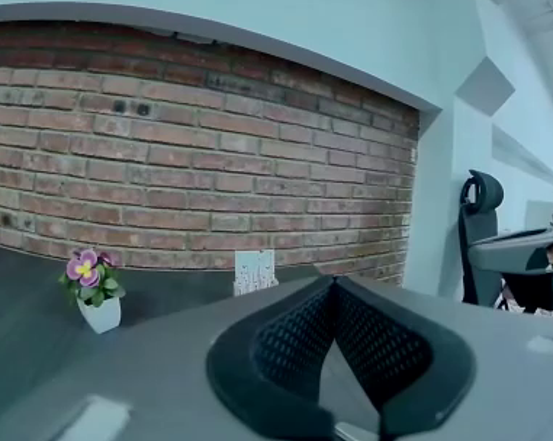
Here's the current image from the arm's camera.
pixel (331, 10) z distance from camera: 46 centimetres
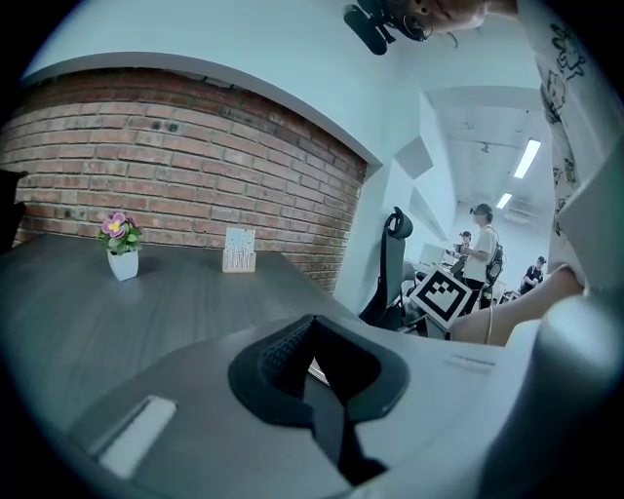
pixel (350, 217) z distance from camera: 96 centimetres
